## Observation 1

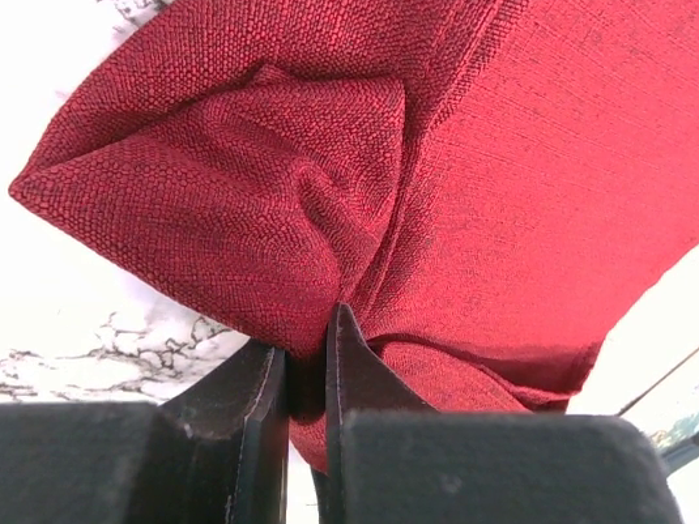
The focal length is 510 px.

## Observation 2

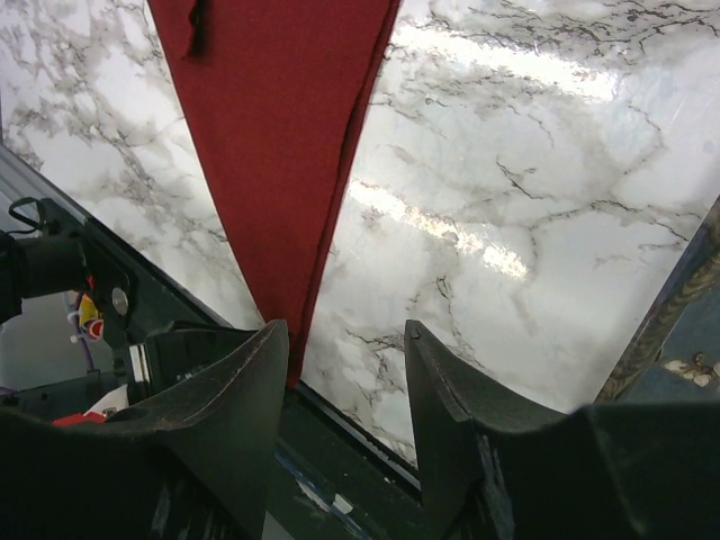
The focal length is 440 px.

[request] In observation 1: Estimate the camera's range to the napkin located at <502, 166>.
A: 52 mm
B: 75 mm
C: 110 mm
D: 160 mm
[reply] D
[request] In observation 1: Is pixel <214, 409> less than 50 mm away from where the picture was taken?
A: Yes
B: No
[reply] B
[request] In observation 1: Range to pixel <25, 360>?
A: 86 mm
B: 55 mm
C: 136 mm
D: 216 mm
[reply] C
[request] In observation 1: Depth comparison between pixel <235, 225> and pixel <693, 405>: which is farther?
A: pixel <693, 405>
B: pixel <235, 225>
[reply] A
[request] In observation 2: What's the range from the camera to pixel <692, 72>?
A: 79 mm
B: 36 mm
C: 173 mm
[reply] C
